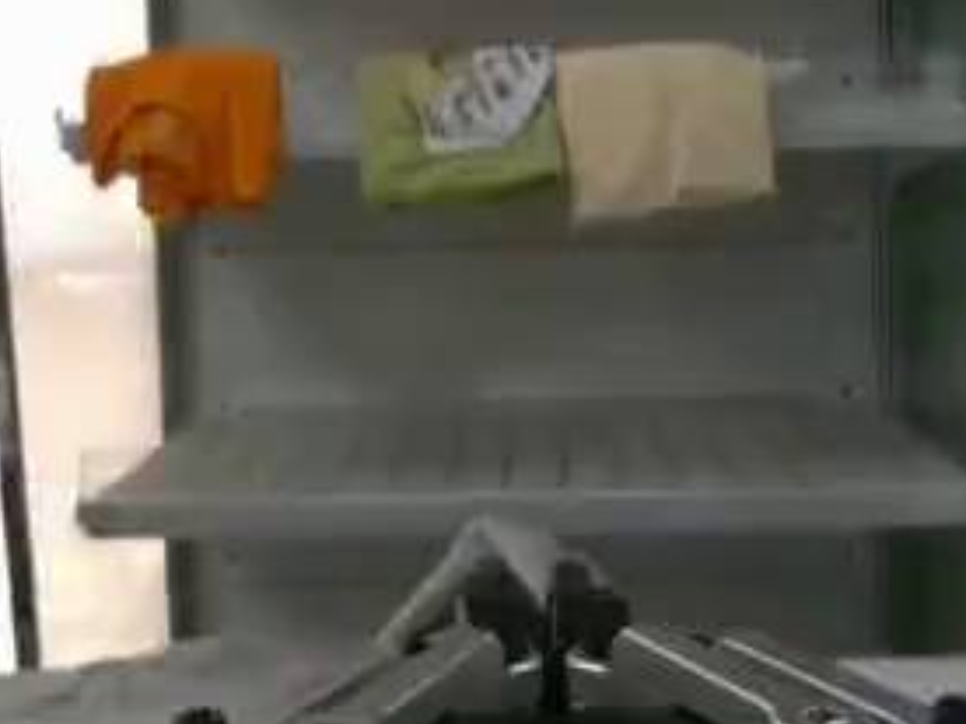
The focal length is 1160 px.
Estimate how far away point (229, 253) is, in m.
1.476
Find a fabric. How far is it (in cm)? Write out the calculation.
Position in the image: (666, 131)
Edges: (566, 138), (767, 115)
Size in the image = √((767 − 566)² + (138 − 115)²) = 202 px
Actual size ≈ 18.7 cm
Distance from the camera = focal length × actual size / size in the image = 1160 × 18.7 / 202 = 107.4 cm
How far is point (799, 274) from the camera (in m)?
1.458
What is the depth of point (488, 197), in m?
1.081
